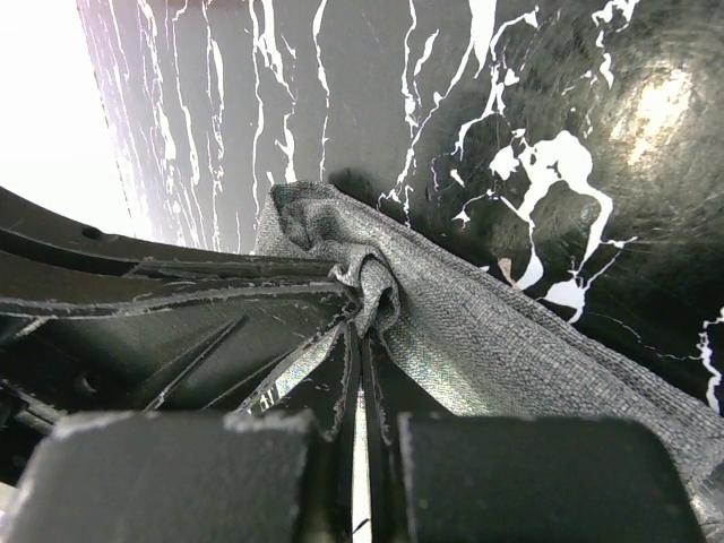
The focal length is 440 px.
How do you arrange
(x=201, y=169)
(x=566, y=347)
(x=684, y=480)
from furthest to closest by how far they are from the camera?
(x=201, y=169), (x=566, y=347), (x=684, y=480)

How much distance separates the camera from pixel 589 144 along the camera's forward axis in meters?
0.087

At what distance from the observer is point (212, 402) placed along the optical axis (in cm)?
13.6

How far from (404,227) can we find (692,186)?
7.6 cm

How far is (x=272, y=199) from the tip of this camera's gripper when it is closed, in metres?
0.058

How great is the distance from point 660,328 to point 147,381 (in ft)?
0.417

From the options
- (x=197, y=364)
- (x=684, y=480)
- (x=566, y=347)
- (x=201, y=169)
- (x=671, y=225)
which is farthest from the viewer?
(x=201, y=169)

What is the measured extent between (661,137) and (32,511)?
9.7 cm

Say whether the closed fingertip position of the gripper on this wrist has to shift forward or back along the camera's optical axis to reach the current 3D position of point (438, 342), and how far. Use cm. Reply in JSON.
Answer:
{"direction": "back", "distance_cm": 1.9}

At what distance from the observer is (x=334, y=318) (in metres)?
0.136

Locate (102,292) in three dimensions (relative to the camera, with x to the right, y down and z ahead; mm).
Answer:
(-67, 4, 111)

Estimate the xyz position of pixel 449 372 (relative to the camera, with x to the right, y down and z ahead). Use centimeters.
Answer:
(2.5, 2.9, 13.2)

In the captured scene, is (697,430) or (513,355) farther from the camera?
(513,355)

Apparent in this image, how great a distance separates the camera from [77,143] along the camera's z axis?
0.544m

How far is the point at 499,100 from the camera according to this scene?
3.95 inches

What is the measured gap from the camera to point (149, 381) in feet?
0.407

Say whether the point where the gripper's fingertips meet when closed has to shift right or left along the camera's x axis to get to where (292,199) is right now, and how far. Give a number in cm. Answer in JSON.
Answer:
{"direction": "left", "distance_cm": 2.6}

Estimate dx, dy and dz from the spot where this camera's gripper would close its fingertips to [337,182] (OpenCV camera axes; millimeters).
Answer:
(-9, -54, 14)

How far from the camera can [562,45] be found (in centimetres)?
8.5

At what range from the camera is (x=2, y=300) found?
3.91 inches

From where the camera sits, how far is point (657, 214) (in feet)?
0.267

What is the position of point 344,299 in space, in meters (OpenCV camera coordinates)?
(-0.007, 0.007, 0.132)

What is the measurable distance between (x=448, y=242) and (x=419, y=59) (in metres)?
0.050

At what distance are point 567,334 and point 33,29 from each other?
601mm

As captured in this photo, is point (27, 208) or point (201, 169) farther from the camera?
point (201, 169)

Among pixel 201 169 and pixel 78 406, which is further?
pixel 201 169

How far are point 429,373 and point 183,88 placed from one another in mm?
230
